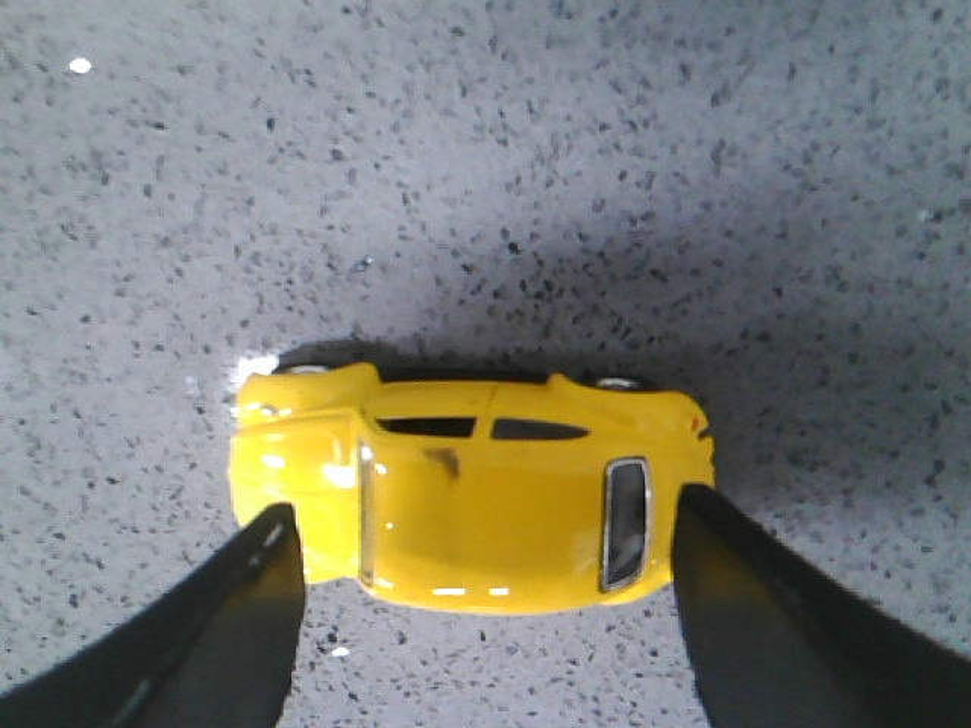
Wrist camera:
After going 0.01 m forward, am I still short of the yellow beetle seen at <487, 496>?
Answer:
Yes
